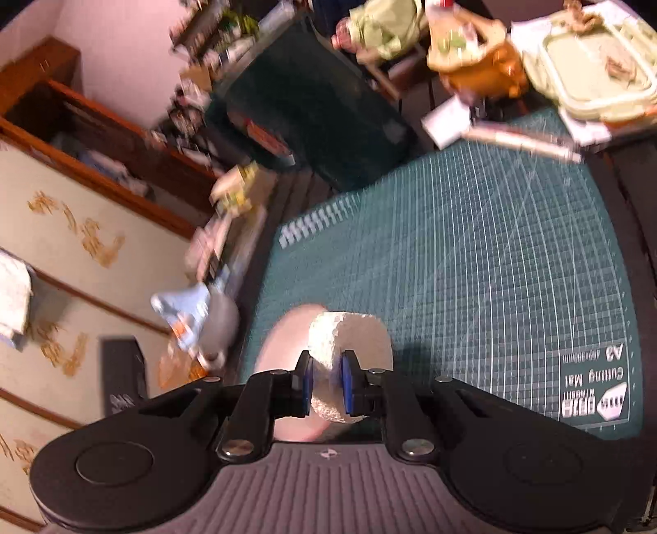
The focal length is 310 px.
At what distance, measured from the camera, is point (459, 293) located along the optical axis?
0.755 feet

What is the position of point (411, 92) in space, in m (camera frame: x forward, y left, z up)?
(0.411, -0.133, 0.317)

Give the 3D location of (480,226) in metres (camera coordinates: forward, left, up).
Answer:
(0.237, -0.129, 0.052)

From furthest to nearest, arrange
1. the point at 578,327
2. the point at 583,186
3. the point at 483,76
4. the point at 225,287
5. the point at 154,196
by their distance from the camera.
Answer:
the point at 154,196 → the point at 225,287 → the point at 483,76 → the point at 583,186 → the point at 578,327

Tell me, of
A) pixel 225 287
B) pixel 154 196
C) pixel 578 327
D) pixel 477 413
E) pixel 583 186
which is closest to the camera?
pixel 477 413

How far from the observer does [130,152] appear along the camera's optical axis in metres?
2.123

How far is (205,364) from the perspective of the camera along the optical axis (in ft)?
1.395

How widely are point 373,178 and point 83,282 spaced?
5.633 ft

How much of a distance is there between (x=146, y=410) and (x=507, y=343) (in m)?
0.209

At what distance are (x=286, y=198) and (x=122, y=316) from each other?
146.1 cm

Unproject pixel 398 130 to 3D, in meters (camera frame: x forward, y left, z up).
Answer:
(0.342, -0.086, 0.197)

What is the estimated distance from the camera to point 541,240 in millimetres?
189

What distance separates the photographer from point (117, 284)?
1464 millimetres

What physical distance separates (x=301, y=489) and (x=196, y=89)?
226.4cm

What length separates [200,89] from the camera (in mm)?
1609

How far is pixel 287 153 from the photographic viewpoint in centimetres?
42.4

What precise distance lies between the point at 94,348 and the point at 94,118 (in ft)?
6.068

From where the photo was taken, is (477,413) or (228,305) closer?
(477,413)

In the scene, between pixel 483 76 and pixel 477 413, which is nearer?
pixel 477 413

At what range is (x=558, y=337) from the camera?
0.516ft

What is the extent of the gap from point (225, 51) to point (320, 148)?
73.94 inches

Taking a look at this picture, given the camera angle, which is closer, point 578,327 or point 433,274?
point 578,327

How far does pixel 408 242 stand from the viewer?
0.960ft
